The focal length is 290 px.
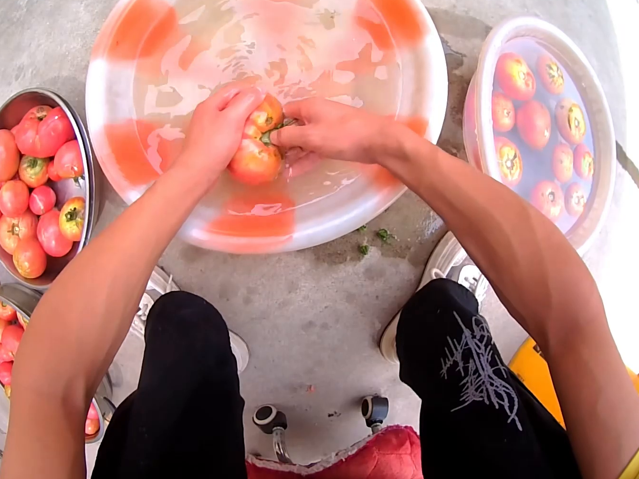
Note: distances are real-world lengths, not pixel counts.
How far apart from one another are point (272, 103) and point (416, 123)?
15.3 cm

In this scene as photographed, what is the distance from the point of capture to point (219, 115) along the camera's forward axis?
24.7cm

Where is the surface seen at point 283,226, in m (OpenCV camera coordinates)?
(-0.037, -0.014, 0.302)

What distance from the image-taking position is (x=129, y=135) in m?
0.267

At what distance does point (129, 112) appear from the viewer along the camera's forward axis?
0.266 m

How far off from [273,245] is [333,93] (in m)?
0.180

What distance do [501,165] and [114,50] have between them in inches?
19.28

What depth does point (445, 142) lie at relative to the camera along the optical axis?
1.326ft

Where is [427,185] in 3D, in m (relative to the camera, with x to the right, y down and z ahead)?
(0.090, -0.046, 0.231)

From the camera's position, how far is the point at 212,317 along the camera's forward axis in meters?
0.313

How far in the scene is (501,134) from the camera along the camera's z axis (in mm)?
336

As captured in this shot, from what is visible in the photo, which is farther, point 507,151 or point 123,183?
point 507,151

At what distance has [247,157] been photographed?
11.17 inches

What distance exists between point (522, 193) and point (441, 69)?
22.8 centimetres

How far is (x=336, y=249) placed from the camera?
42.6 centimetres

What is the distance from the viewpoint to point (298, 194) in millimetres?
336

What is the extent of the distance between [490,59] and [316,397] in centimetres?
61.3

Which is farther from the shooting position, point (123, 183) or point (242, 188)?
point (242, 188)

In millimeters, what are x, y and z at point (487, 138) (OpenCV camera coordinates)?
(194, -116, 283)

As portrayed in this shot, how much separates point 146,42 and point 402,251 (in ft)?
1.513
